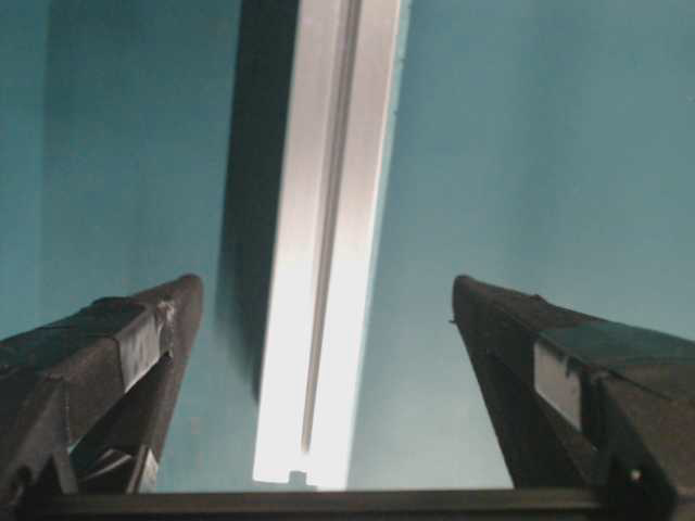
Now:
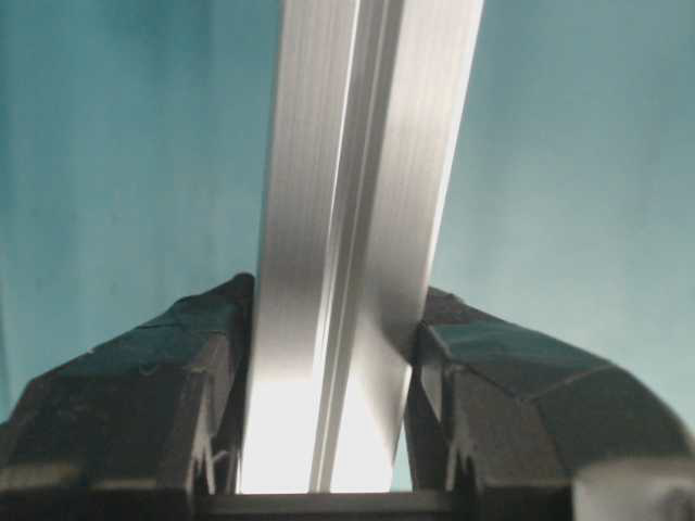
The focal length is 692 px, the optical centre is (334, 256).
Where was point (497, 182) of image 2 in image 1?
[526, 272]
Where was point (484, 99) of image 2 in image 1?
[505, 166]
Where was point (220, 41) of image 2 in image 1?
[172, 96]
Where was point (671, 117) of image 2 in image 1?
out of view
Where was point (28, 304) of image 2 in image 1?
out of view
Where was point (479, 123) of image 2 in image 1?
[500, 196]
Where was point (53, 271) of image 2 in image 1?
out of view
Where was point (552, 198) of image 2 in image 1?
[596, 290]
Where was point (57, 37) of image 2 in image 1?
out of view
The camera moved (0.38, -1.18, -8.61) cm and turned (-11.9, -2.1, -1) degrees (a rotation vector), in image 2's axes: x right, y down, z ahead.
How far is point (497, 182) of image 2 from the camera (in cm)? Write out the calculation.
Match in image 1: (526, 272)
Lens distortion: small
With the camera's turn undone = (526, 272) rotated by (11.9, 2.1, 1) degrees = (558, 130)
Parallax in x = 558 - 497 = 61 px
Pixels from centre = 558 - 334 = 224 px
Depth = (focal length · move right - pixels from centre · move ahead) / parallax = (692 · 0.38 - 224 · (-8.61)) / 61 = (262.96 - (-1928.64)) / 61 = 2191.6 / 61 = 35.9 cm
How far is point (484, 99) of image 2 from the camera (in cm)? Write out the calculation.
Match in image 1: (505, 166)
Lens distortion: small
With the camera's turn undone = (505, 166) rotated by (11.9, 2.1, 1) degrees = (545, 15)
Parallax in y = 15 - 99 = -84 px
Pixels from centre = 15 - 256 = -241 px
Depth = (focal length · move down - pixels from centre · move ahead) / parallax = (692 · (-1.18) - (-241) · (-8.61)) / (-84) = (-816.56 - 2075.01) / (-84) = -2891.57 / (-84) = 34.4 cm
